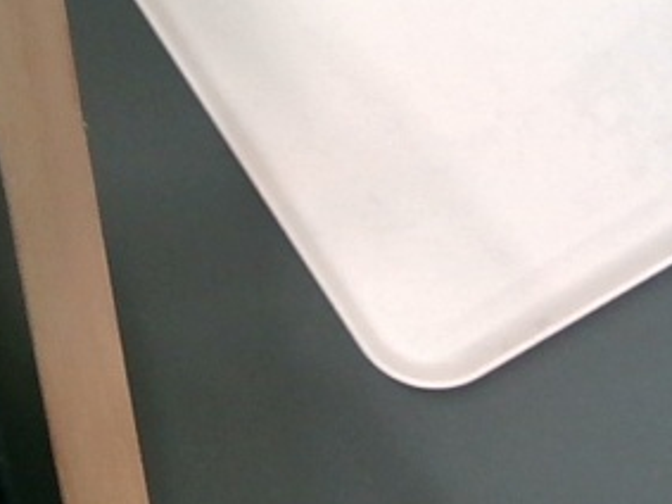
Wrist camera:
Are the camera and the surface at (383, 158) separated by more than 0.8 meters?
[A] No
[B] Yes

[A]

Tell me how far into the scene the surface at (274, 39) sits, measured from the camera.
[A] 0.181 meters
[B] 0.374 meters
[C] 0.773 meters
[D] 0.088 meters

[B]

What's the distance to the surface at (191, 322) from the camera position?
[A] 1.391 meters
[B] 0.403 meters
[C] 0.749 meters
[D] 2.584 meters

[B]

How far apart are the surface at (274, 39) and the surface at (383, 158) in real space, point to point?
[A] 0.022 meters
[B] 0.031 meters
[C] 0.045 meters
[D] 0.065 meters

[D]

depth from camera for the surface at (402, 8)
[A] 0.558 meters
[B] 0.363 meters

[B]

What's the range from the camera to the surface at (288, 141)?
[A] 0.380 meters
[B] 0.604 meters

[A]

